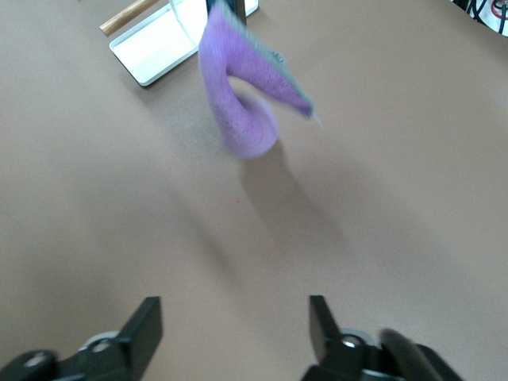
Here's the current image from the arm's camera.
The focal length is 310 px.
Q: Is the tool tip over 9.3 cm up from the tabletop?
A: Yes
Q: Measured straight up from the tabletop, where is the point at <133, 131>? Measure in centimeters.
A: Roughly 0.0 cm
